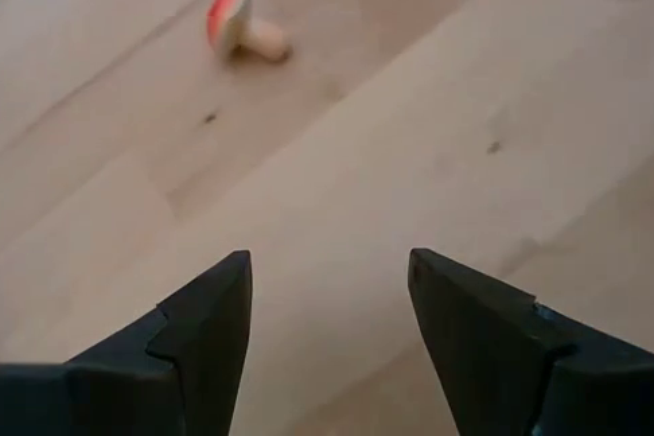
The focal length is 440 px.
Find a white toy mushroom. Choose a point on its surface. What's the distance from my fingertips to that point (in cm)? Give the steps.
Where the fingertips would meet: at (327, 274), depth ≈ 11.0 cm
White toy mushroom: at (234, 31), depth ≈ 18.7 cm
Ahead = object depth - fingertip depth = 18.7 - 11.0 = 7.7 cm
Right of the fingertips ≈ -3.3 cm
Down from the fingertips ≈ -9.0 cm
Distance = √(ahead² + right² + down²) = √(7.7² + (-3.3)² + (-9.0)²) = 12.3 cm
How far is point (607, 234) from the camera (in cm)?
15.1
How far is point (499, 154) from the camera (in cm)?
16.6
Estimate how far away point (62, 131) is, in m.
0.207
